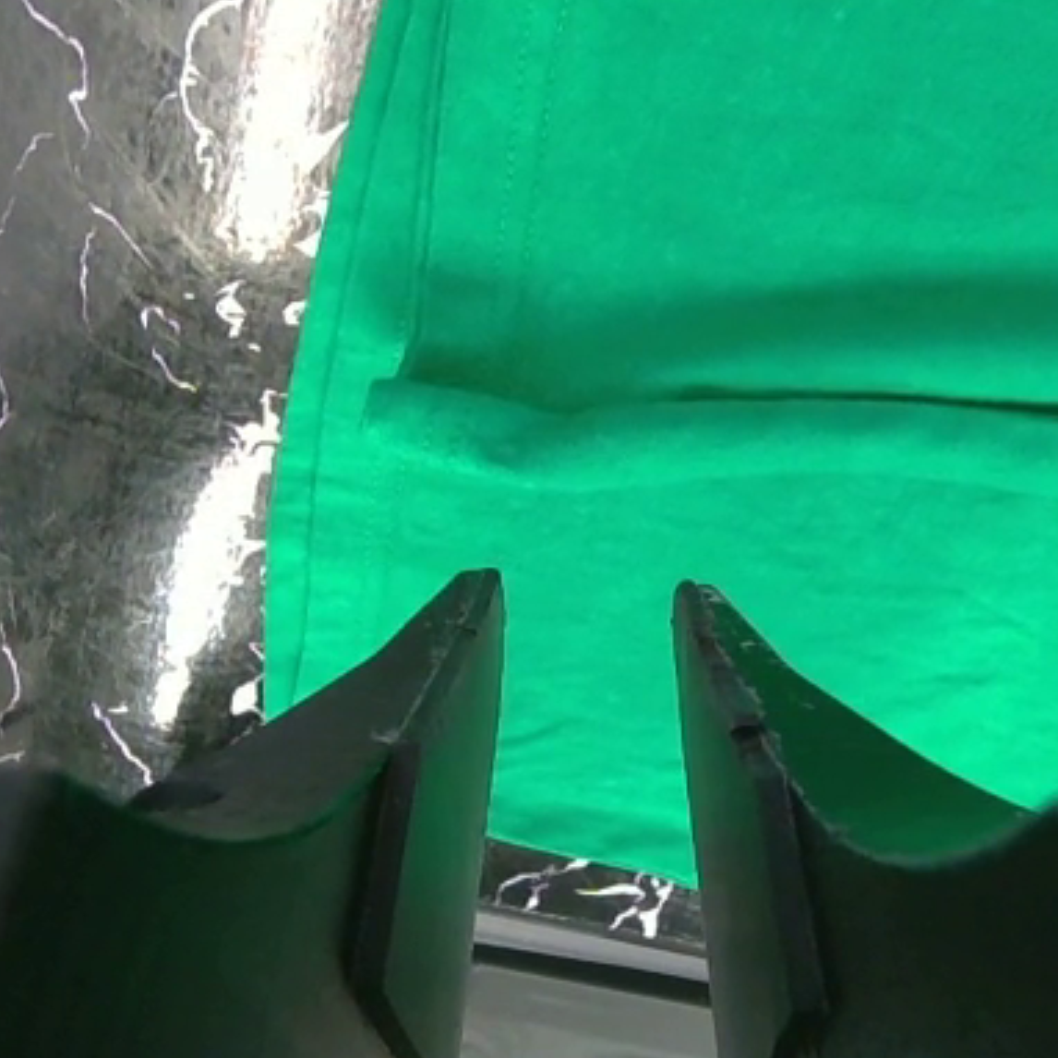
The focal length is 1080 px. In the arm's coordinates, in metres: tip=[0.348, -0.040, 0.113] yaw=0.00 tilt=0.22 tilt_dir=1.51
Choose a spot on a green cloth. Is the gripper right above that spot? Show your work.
Green cloth: pixel (871, 222)
Where the gripper would land: (589, 280)
Error right in the image ≈ 0.056 m
Error up in the image ≈ 0.014 m
Image right, in the arm's axes = (cos(yaw), sin(yaw)) = (cos(0.00), sin(0.00)) = (1.000, 0.000)
Image up, in the arm's axes = (-sin(yaw), cos(yaw)) = (0.000, 1.000)
Move = error right × image right + error up × image up = 0.056 × (1.000, 0.000) + 0.014 × (0.000, 1.000) = (0.056, 0.014) m
Goal = tip + move = (0.348, -0.040) + (0.056, 0.014) = (0.404, -0.026) m
Length of the move = √(0.056² + 0.014²) = 0.058 m
Lined up (within 0.02 m)? 0.058 ≥ 0.02, so no
